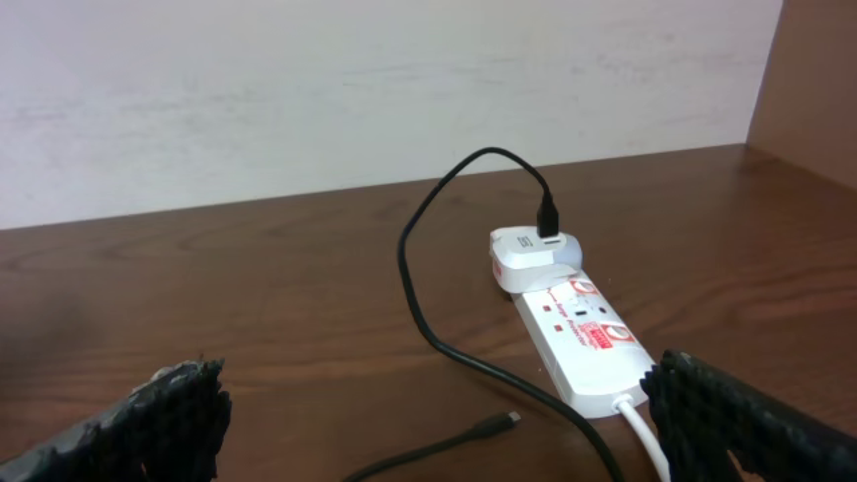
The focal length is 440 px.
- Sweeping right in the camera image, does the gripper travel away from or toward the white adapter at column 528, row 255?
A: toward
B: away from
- A
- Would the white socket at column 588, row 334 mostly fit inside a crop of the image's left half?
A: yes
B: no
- B
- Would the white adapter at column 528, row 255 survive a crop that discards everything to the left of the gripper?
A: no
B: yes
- B
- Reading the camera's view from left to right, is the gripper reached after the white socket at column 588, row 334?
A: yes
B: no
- B
